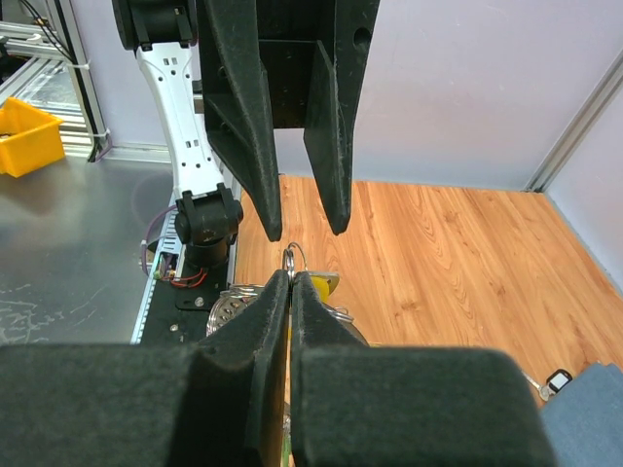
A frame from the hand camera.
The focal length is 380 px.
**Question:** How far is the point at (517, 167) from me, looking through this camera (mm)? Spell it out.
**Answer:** nine hundred sixteen millimetres

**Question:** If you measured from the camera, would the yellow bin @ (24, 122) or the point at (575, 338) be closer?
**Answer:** the point at (575, 338)

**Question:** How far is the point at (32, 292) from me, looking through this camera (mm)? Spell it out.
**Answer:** five hundred thirty-eight millimetres

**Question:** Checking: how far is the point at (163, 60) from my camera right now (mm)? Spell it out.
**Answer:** four hundred sixty-seven millimetres

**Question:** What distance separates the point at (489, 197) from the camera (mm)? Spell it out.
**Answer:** eight hundred sixty-one millimetres

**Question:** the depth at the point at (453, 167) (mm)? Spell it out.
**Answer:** nine hundred six millimetres

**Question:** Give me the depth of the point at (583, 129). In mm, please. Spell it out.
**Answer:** eight hundred twenty millimetres

